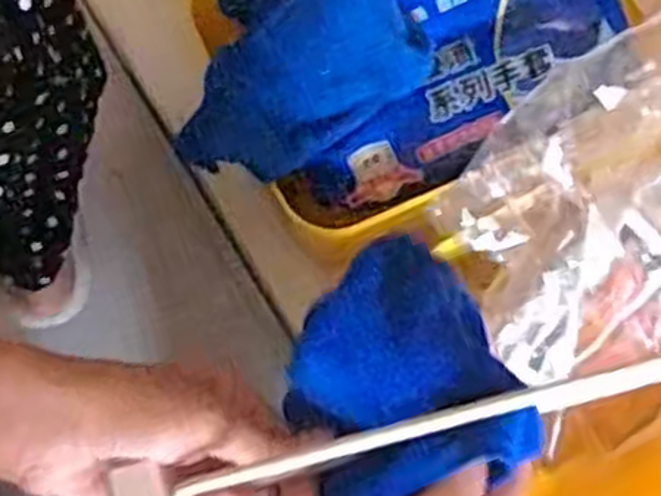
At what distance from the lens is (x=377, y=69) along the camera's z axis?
0.596 m

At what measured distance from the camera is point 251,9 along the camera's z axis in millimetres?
594

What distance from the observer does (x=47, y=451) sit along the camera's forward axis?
36.3 centimetres

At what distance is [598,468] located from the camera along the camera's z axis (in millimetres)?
641

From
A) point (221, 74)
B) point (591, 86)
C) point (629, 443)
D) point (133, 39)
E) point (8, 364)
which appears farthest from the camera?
point (133, 39)

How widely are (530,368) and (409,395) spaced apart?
0.731 feet

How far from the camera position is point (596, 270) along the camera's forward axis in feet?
1.771

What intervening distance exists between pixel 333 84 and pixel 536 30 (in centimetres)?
14.5

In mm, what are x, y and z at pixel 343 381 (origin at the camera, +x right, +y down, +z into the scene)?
(5, 50, 373)

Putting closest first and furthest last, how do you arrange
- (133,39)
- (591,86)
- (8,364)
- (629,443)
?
(8,364), (591,86), (629,443), (133,39)

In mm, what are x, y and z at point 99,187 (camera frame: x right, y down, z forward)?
(-187, -49, 786)

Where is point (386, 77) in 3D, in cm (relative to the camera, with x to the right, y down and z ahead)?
(3.4, -10.4, 59.8)

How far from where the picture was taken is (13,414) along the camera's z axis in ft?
1.185

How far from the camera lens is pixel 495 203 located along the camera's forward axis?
0.573 metres

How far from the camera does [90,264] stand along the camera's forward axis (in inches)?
31.37

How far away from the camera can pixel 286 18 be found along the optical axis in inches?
23.08

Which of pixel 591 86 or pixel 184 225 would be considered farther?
pixel 184 225

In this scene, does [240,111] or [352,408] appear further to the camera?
[240,111]

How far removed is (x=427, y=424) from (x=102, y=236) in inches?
19.56

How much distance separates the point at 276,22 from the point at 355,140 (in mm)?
87

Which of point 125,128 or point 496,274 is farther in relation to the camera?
point 125,128

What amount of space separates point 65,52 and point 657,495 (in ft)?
1.599

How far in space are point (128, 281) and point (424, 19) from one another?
33.8cm
